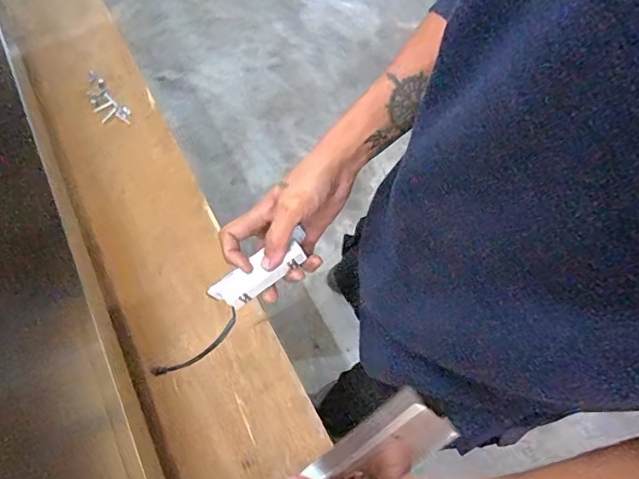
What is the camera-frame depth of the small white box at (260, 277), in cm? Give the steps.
Edges: (214, 299), (305, 232)
True size across the line of sight ≈ 11.3 cm
Size in the image = √((305 − 214)² + (299 − 232)²) = 113 px
Focal length ≈ 480 px
Depth = focal length × true size ÷ size in the image = 480 × 11.3 ÷ 113 = 48.0 cm
